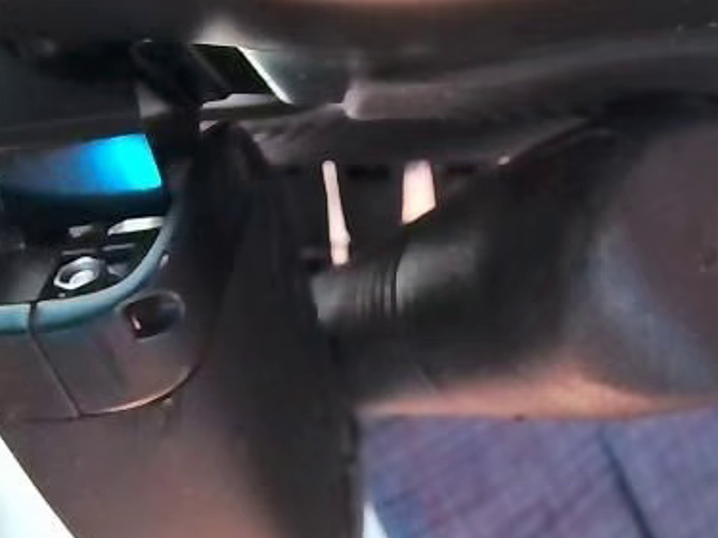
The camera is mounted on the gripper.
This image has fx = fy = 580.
Can you tell how far the point at x=508, y=152 is from the camera?
From the lens, the point at x=508, y=152 is about 3.6 inches away.
what depth is the point at x=540, y=341 at
In this image, the depth of the point at x=540, y=341 is roughly 2.8 inches.
what's the real distance the point at x=177, y=462 to the point at x=540, y=341
From the point at x=177, y=462 to the point at x=540, y=341 it is 1.8 inches.
Please report the distance between the lens and the point at x=607, y=341.
The point at x=607, y=341 is at a depth of 2.6 inches.
How far away from the viewer does the point at x=173, y=284 sit?
In camera coordinates, the point at x=173, y=284 has a depth of 2.3 inches.
So how far away from us is the point at x=113, y=309 in this picture?
Along the camera's viewing axis, the point at x=113, y=309 is 2.2 inches out.
Is the camera more than 2 inches away from the point at x=177, y=462? Yes or no?
Yes.
What's the depth to the point at x=18, y=58?
The camera is separated from the point at x=18, y=58 by 2.3 inches.
